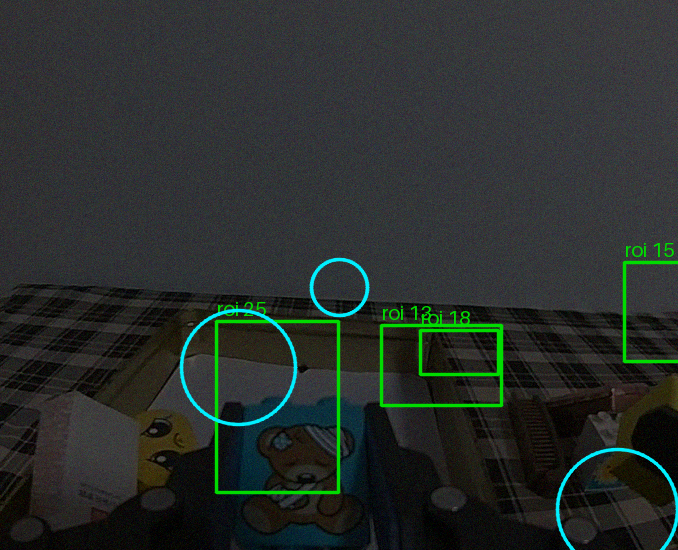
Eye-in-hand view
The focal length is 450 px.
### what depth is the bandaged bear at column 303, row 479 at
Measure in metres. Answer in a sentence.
That's 0.094 m.

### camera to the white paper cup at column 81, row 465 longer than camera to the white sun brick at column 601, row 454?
no

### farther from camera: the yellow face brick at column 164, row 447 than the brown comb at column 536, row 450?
no

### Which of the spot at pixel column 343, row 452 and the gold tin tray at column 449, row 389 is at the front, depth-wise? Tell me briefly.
Should be the spot at pixel column 343, row 452.

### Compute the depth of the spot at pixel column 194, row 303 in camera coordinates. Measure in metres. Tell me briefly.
Maybe 0.465 m.

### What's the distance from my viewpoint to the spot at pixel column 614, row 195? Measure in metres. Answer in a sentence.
Its depth is about 0.469 m.

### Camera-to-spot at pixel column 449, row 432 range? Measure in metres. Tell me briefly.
Somewhere near 0.236 m.

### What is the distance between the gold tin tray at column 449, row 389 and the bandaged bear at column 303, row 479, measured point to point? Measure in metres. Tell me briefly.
Just about 0.172 m.

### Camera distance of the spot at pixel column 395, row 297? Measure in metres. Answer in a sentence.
It's 0.505 m away.

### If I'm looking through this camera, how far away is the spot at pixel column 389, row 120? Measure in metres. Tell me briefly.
Roughly 0.447 m from the viewpoint.

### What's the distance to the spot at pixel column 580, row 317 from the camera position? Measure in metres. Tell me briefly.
0.492 m, roughly.

